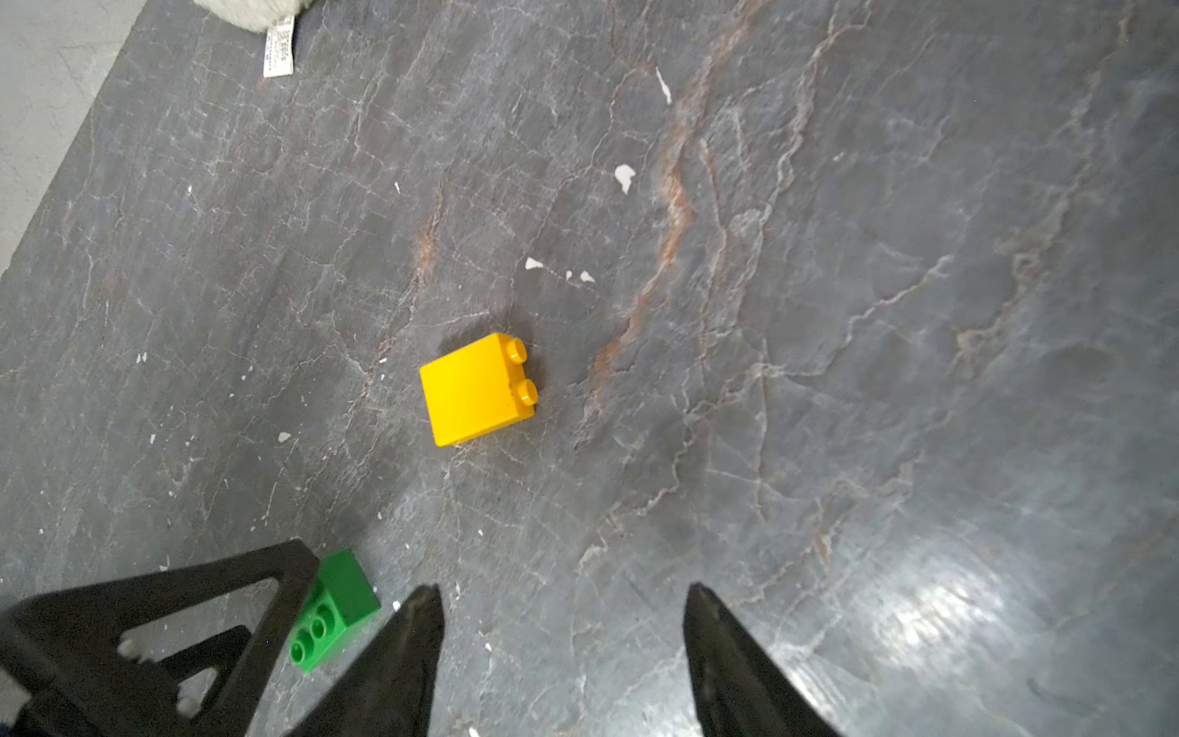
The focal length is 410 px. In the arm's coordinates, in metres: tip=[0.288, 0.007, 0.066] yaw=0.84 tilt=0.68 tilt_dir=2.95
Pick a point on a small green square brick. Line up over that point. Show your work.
Small green square brick: at (341, 605)
Where the gripper would land: (630, 537)
Gap right in the image ~ -0.121 m
Gap up in the image ~ -0.036 m
Image right, in the arm's axes = (cos(yaw), sin(yaw)) = (cos(0.84), sin(0.84)) = (0.667, 0.745)
Image up, in the arm's axes = (-sin(yaw), cos(yaw)) = (-0.745, 0.667)
Move = gap right * image right + gap up * image up = -0.121 * (0.667, 0.745) + (-0.036) * (-0.745, 0.667) = (-0.054, -0.114) m
Goal = tip + move = (0.288, 0.007) + (-0.054, -0.114) = (0.234, -0.107) m
Length of the move = sqrt((-0.054)**2 + (-0.114)**2) = 0.126 m
Lined up before moving (within 0.02 m)? 0.126 >= 0.02, so no
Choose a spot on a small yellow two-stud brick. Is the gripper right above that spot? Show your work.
Small yellow two-stud brick: at (481, 395)
Where the gripper would land: (630, 537)
Gap right in the image ~ -0.054 m
Gap up in the image ~ 0.047 m
Image right, in the arm's axes = (cos(yaw), sin(yaw)) = (cos(0.84), sin(0.84)) = (0.667, 0.745)
Image up, in the arm's axes = (-sin(yaw), cos(yaw)) = (-0.745, 0.667)
Move = gap right * image right + gap up * image up = -0.054 * (0.667, 0.745) + 0.047 * (-0.745, 0.667) = (-0.071, -0.009) m
Goal = tip + move = (0.288, 0.007) + (-0.071, -0.009) = (0.217, -0.002) m
Length of the move = sqrt((-0.071)**2 + (-0.009)**2) = 0.072 m
Lined up (within 0.02 m)? 0.072 >= 0.02, so no
